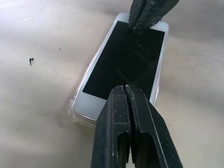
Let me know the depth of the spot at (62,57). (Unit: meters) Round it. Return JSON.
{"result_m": 0.12}
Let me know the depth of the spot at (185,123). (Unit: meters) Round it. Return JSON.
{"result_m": 0.10}
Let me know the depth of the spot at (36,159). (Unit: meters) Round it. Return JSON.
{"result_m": 0.08}
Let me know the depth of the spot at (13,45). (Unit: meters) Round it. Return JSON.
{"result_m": 0.13}
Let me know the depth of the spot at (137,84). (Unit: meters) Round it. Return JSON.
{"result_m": 0.11}
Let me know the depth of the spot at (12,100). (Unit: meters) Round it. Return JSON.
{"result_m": 0.10}
